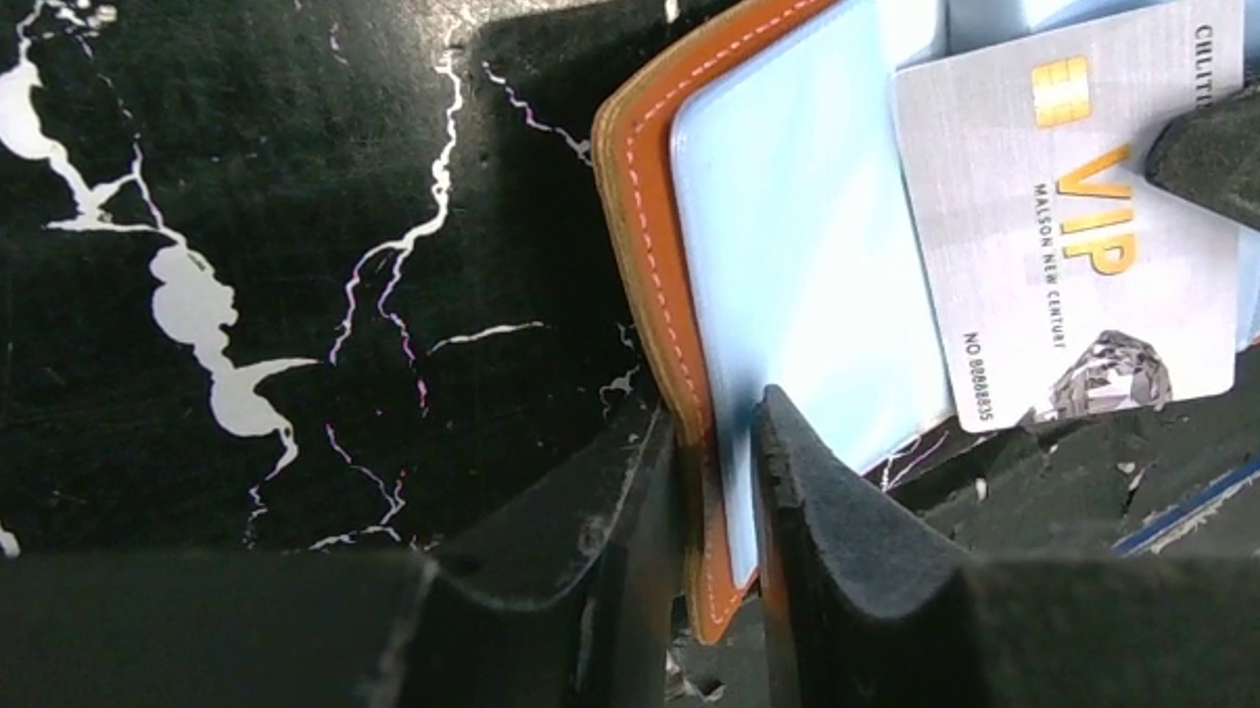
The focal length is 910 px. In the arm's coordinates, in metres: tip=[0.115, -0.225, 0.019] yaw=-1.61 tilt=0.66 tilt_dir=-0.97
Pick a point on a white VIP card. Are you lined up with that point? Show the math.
White VIP card: pixel (1083, 270)
Where the gripper would land if lowered straight down: (711, 396)
Error right in the picture ≈ 0.068 m
Error up in the picture ≈ 0.013 m
Picture right, in the arm's axes = (cos(yaw), sin(yaw)) = (cos(-1.61), sin(-1.61)) = (-0.039, -0.999)
Picture up, in the arm's axes = (-sin(yaw), cos(yaw)) = (0.999, -0.039)
Move = error right × picture right + error up × picture up = 0.068 × (-0.039, -0.999) + 0.013 × (0.999, -0.039) = (0.010, -0.068) m
New position = tip + move = (0.115, -0.225) + (0.010, -0.068) = (0.125, -0.293) m
Distance to move = √(0.010² + (-0.068)²) = 0.069 m
Lined up (within 0.02 m)? 0.069 ≥ 0.02, so no
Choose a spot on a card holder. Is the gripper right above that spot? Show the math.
Card holder: pixel (744, 134)
Where the gripper would land if lowered straight down: (711, 396)
Error right in the picture ≈ 0.000 m
Error up in the picture ≈ 0.048 m
Picture right, in the arm's axes = (cos(yaw), sin(yaw)) = (cos(-1.61), sin(-1.61)) = (-0.039, -0.999)
Picture up, in the arm's axes = (-sin(yaw), cos(yaw)) = (0.999, -0.039)
Move = error right × picture right + error up × picture up = 0.000 × (-0.039, -0.999) + 0.048 × (0.999, -0.039) = (0.048, -0.002) m
New position = tip + move = (0.115, -0.225) + (0.048, -0.002) = (0.163, -0.227) m
Distance to move = √(0.048² + (-0.002)²) = 0.048 m
Lined up (within 0.02 m)? 0.048 ≥ 0.02, so no
